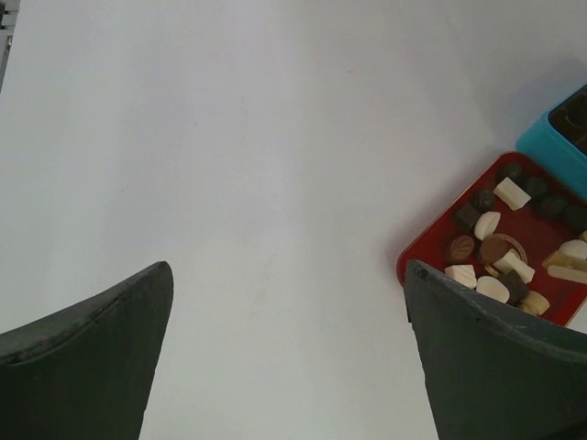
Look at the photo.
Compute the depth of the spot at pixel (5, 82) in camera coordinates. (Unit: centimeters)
about 49.6 cm
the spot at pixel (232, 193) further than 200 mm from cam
yes
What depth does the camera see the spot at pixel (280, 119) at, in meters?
about 0.497 m
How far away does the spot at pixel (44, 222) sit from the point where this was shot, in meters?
about 0.427 m
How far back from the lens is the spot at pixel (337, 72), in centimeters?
about 53.2 cm
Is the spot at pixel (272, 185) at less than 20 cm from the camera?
no
